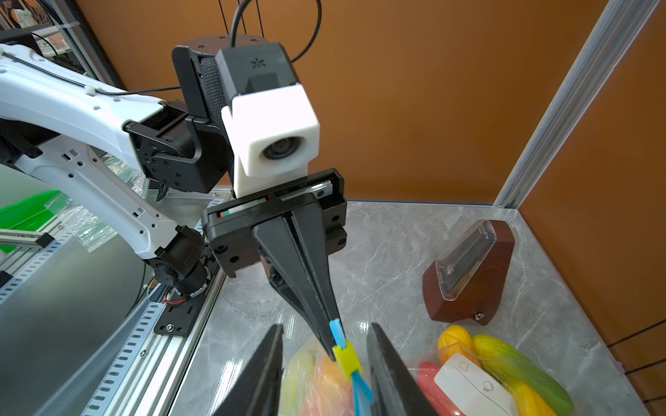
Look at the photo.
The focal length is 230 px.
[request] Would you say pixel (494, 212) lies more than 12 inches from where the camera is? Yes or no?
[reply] yes
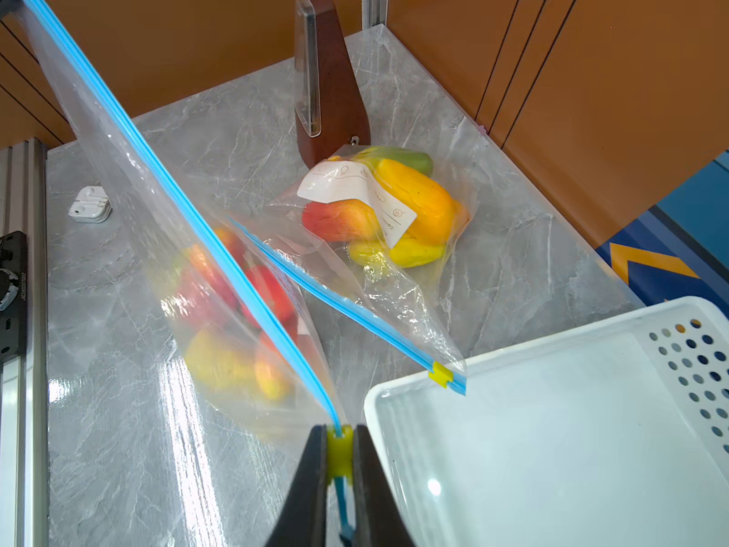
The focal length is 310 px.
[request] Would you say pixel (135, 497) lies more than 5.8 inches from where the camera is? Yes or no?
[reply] yes
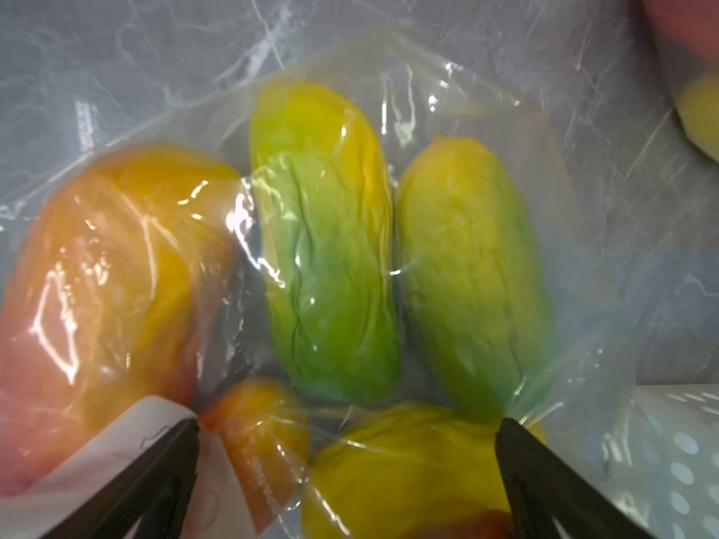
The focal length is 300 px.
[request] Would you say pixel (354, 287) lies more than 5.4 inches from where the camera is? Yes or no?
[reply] no
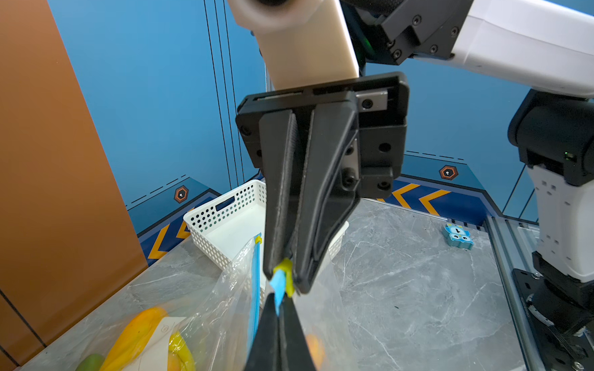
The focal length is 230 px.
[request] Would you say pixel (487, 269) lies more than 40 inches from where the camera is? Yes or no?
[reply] no
